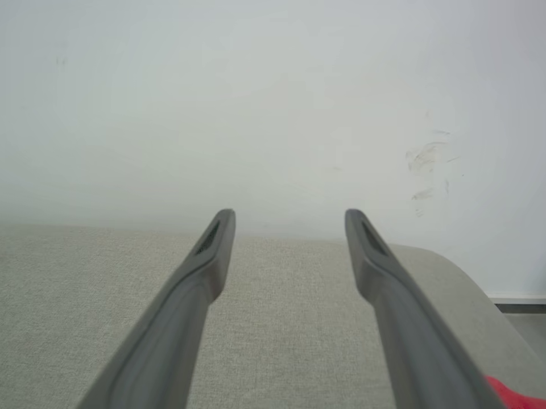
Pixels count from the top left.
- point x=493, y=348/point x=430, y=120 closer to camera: point x=493, y=348
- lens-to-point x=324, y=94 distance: 527 mm
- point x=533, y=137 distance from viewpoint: 540 mm
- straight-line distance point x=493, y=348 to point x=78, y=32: 790 mm
